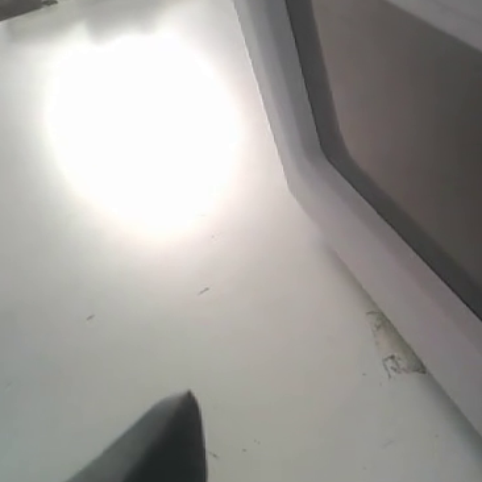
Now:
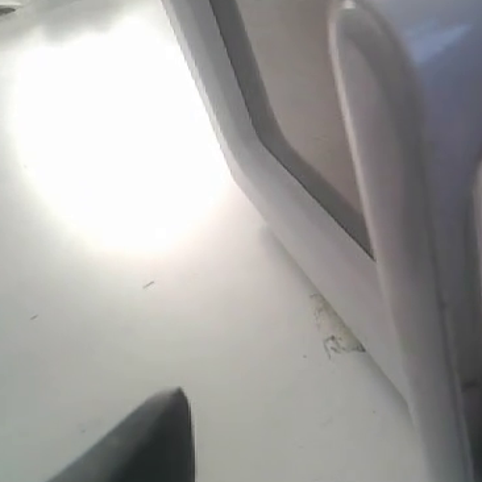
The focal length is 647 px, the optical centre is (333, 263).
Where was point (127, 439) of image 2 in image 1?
on the gripper
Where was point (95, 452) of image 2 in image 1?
on the gripper
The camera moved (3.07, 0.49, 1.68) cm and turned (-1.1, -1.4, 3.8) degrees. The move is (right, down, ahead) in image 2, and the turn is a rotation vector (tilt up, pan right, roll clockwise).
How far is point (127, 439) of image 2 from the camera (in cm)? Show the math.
In image 1: it moves with the camera, so can't triangulate
Depth by eye ≈ 9.8 cm
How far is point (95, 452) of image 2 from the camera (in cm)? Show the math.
In image 1: it moves with the camera, so can't triangulate
Depth by eye ≈ 9.5 cm
